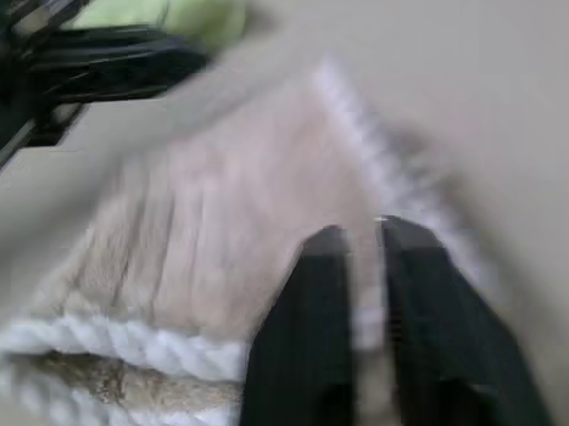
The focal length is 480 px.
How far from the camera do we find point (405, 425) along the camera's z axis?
0.226ft

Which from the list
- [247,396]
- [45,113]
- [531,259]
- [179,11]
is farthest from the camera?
[179,11]

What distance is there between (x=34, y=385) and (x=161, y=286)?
0.043 meters

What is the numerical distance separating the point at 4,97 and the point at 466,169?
0.189 metres

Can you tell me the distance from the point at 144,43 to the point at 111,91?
2.5 centimetres

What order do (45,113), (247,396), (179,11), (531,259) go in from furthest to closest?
1. (179,11)
2. (45,113)
3. (531,259)
4. (247,396)

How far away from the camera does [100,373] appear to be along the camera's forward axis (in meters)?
0.138

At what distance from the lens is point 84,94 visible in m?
0.210

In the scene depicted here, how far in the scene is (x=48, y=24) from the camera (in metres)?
0.211

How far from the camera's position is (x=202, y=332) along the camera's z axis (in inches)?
5.21

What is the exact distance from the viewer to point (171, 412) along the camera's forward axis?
0.128m

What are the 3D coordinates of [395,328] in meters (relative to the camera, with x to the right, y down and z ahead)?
(0.016, 0.017, 0.070)

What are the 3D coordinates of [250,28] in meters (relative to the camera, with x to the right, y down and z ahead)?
(-0.030, -0.168, 0.441)

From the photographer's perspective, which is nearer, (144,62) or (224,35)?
(144,62)

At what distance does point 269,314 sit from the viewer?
0.070 m

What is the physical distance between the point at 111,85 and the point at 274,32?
0.241 meters

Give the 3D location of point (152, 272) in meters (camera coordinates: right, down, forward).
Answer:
(-0.042, 0.019, 0.158)

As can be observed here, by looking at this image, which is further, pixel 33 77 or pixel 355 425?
pixel 33 77

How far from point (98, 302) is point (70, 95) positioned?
104 millimetres

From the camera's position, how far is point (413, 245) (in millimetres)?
78

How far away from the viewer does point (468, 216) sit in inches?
6.74

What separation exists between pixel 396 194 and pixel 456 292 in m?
0.078

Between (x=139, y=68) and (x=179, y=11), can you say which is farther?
(x=179, y=11)
